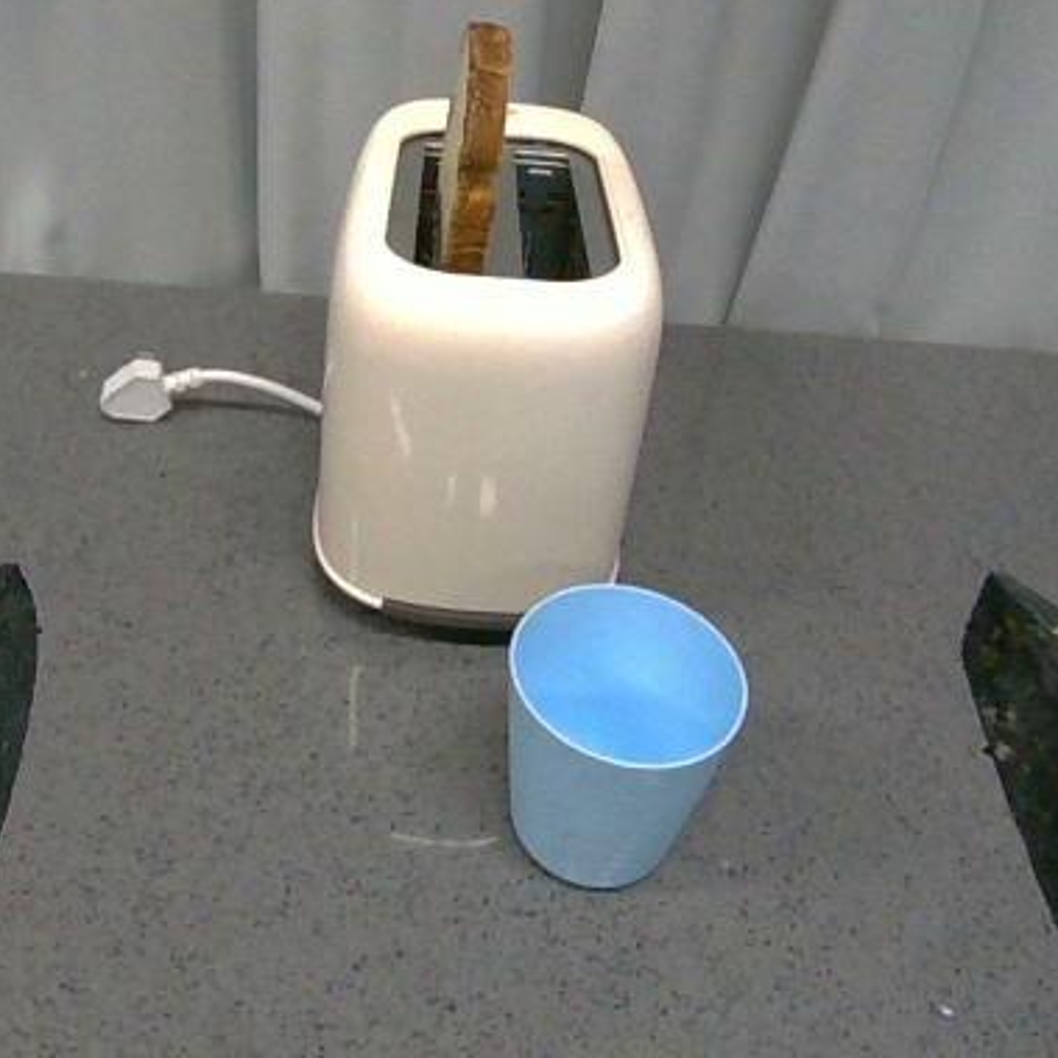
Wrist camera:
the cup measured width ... 7 cm
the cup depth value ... 41 cm
